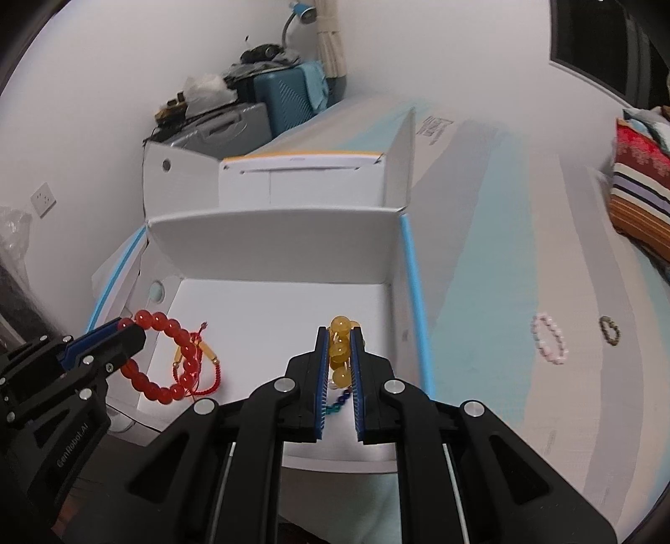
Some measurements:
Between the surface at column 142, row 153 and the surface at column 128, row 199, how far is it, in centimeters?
18.1 cm

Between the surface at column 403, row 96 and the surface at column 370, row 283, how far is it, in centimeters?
110.8 cm

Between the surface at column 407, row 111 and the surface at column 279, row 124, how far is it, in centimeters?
53.4 cm

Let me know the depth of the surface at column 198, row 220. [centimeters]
27.4 cm

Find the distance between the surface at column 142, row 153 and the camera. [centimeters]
67.0 cm

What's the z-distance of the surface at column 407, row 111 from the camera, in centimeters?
90.9 cm

